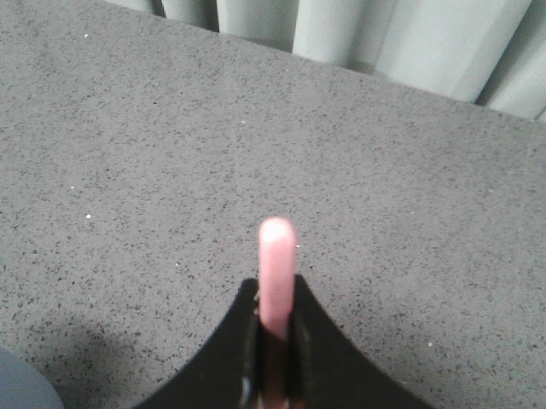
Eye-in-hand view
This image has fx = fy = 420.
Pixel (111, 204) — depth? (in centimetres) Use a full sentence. Relative to the camera, pixel (111, 204) sits at a depth of 33.1 centimetres.
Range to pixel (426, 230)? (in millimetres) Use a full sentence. From the viewpoint of this photo, pixel (426, 230) is 326 millimetres away.
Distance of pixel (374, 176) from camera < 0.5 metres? yes
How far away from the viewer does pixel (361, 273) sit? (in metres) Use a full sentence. The camera sees pixel (361, 273) at a depth of 0.305 metres.
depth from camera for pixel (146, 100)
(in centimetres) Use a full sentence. The distance between the lens and pixel (146, 100) is 39.0 centimetres.
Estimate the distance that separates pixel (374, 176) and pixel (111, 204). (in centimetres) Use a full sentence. The vector from pixel (374, 176) to pixel (111, 204) has a length of 21.3 centimetres.
